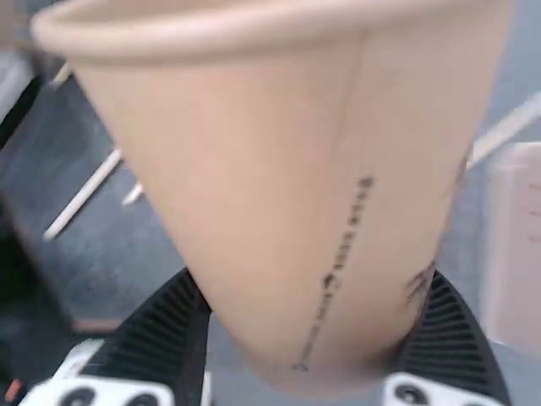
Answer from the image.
Find the depth of point 49,179.
21.4 centimetres

how much farther is point 518,236 compared to point 13,320
4.8 centimetres

depth of point 147,244
22.7 centimetres

Looking at this photo, is point 150,371 farther from the camera than point 127,197? (yes/no)
no

I need the actual distance from point 49,179 to point 147,244, not the on-screen one.
6.4 centimetres

